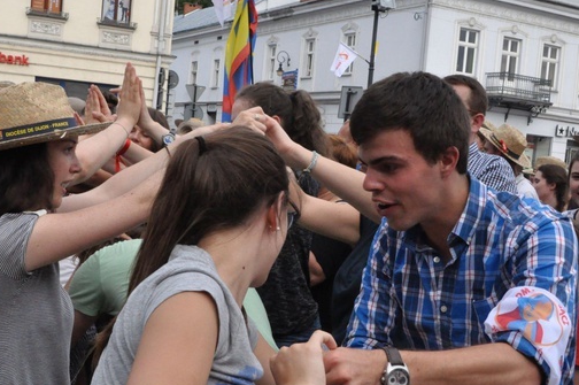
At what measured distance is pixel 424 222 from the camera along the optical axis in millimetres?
2613

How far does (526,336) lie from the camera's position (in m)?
2.15

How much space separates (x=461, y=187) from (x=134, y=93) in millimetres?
1574

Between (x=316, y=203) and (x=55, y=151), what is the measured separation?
1.49m

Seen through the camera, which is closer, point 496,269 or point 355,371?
point 355,371

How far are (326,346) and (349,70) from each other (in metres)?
37.3

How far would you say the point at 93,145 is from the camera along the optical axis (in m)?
3.36

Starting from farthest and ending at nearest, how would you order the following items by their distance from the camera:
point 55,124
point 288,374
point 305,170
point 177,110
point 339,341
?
point 177,110, point 339,341, point 305,170, point 55,124, point 288,374

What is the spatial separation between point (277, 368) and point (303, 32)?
4192 centimetres

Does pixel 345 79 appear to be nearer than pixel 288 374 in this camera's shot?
No

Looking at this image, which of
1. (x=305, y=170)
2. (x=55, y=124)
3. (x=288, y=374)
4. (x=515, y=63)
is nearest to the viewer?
(x=288, y=374)

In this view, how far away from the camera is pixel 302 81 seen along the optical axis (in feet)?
141

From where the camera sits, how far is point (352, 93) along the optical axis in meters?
17.3

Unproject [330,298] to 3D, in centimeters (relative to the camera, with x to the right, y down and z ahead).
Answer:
(23, 60, 497)

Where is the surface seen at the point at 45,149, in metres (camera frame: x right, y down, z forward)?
(-0.80, -0.14, 2.85)

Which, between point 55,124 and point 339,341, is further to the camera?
point 339,341

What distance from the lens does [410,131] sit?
8.36ft

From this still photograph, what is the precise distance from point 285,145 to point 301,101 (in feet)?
3.51

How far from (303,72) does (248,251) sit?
41.0 m

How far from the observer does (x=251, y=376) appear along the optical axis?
2.04 m

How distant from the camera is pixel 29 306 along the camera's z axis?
104 inches

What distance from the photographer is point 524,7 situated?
3851 cm

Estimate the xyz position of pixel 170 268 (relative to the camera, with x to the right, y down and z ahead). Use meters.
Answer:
(-0.26, 0.17, 1.91)
